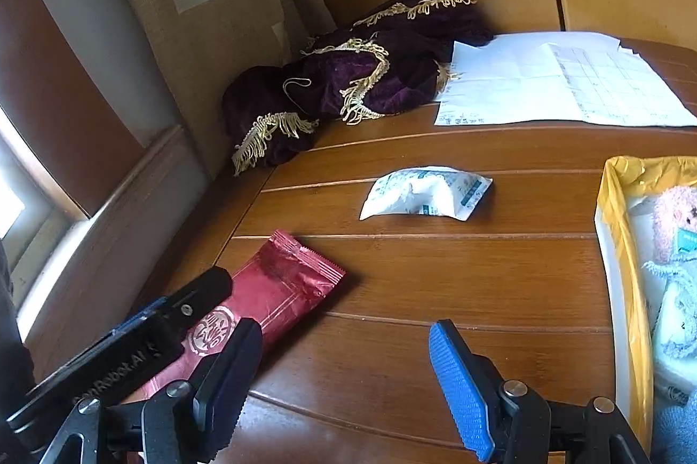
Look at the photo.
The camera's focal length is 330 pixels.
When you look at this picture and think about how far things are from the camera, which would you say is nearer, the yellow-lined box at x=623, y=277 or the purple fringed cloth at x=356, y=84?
the yellow-lined box

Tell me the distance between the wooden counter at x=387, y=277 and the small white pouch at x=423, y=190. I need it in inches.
roughly 2.3 inches

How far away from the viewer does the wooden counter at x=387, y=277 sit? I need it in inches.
roughly 8.1 inches

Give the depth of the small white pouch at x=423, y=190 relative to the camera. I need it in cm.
roughly 20.2 centimeters

